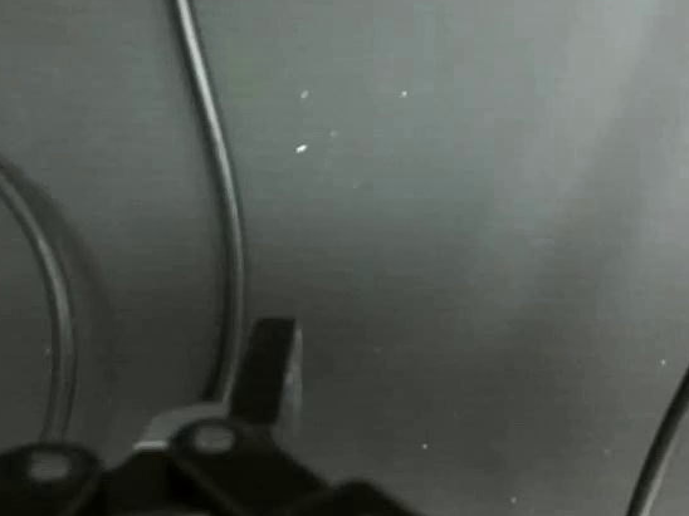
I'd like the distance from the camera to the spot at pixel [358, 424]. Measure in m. 0.246 meters.
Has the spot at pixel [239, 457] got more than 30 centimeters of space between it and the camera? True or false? false
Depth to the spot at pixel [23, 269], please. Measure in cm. 23.7 centimeters.
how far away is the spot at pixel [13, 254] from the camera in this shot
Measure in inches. It's roughly 9.3 inches from the lens.
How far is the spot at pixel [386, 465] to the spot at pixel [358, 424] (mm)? 14 millimeters or so.
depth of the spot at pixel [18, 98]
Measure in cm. Close to 22.7 centimeters.
